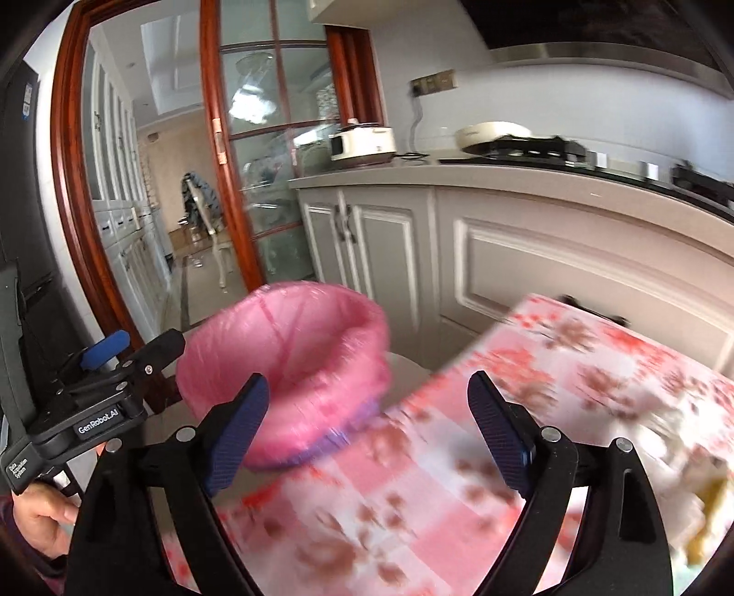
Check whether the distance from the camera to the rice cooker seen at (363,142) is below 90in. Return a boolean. true
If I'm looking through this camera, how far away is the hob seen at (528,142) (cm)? I'd estimate 49.8cm.
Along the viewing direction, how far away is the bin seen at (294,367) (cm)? Somewhere near 42.3cm.
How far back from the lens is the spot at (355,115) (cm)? I'd say 126.6cm.
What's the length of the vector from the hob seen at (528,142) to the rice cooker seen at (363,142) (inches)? Straight line: 27.7in.
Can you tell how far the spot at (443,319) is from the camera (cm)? It's about 70.1cm away.
